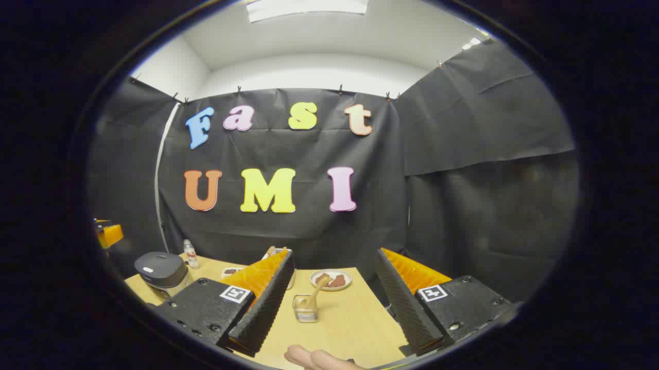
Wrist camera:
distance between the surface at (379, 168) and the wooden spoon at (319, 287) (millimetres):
914
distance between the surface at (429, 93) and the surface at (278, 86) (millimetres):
1218
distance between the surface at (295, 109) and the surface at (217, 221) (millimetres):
1055
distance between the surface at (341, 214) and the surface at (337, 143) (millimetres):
541
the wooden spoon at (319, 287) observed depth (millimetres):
461
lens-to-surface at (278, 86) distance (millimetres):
1146
